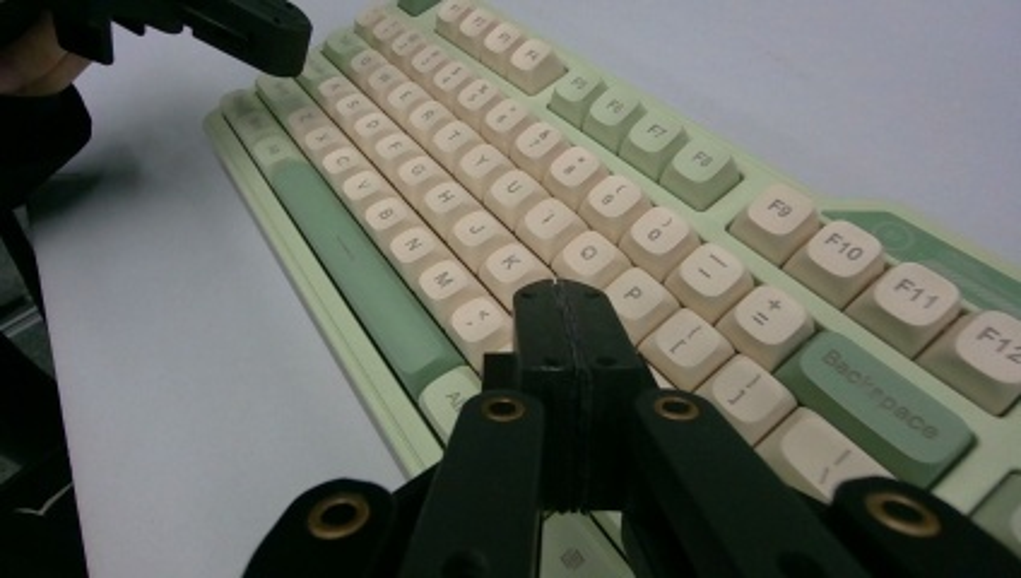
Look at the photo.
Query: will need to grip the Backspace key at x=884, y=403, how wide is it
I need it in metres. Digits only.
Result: 0.017
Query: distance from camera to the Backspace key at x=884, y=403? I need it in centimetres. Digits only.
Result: 11.4
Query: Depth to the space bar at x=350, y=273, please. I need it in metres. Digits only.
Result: 0.170
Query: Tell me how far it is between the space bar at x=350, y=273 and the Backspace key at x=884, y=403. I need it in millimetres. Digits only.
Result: 149
